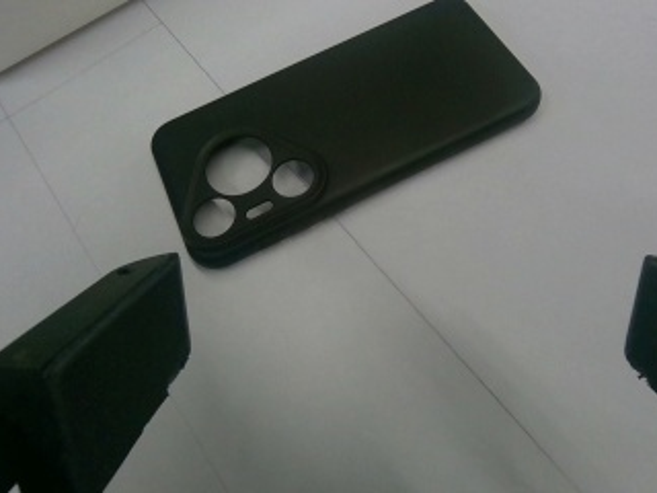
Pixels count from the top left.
(1) Determine whether point [549, 237] is positioned at a distance of less than 7.8 centimetres from the camera. Write 1 for yes and 0 for no.
Solution: 0
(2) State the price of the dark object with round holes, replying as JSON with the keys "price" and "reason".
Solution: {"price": null, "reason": "The price can't be told from the photo."}
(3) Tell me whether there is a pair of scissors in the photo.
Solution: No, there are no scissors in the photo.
(4) Which of point [134, 111] or point [399, 253] is the shorter distance from the camera?
Solution: point [399, 253]
(5) Distance of point [526, 307] from the lens? (in cm)
Solution: 16.2 centimetres
(6) As seen in the photo, which lies farther from the camera: the case near [341, 124] or point [93, 354]?
Solution: the case near [341, 124]
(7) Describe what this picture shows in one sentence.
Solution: A black phone case with camera cutouts lies on a pale surface marked with thin lines, with two dark gripper fingers at the left and right edges.
